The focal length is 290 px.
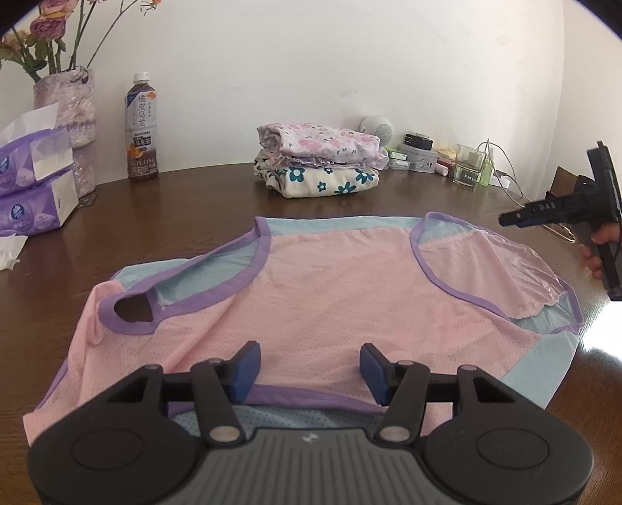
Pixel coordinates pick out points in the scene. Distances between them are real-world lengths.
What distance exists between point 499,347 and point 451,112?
846mm

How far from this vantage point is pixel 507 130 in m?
0.859

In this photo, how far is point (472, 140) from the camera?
2.681ft

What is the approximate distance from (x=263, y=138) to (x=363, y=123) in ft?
1.065

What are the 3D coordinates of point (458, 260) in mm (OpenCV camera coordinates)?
(166, -22, 294)

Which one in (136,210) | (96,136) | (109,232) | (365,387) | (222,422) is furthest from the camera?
(96,136)

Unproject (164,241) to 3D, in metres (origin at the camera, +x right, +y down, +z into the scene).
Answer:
(-0.154, -0.041, 0.276)

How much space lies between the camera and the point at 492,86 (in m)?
0.711

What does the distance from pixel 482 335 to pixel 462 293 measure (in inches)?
2.12

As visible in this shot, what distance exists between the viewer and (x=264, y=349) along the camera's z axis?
0.171m

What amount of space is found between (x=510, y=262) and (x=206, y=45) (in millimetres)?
650

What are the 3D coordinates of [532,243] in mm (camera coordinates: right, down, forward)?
(397, -68, 405)

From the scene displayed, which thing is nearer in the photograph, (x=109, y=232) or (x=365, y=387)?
(x=365, y=387)

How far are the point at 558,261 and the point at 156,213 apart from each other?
2.074 feet

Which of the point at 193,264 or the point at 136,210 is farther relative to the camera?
the point at 136,210

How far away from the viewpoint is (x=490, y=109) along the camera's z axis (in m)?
0.768

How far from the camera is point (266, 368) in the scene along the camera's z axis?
160 mm

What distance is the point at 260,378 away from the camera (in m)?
0.154

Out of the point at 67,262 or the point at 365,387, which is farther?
the point at 67,262

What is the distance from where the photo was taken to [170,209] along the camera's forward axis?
34.5 centimetres

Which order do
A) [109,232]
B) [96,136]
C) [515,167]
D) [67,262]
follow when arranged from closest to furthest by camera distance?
[67,262] → [109,232] → [96,136] → [515,167]

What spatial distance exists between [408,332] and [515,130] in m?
1.250

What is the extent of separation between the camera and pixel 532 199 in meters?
1.212
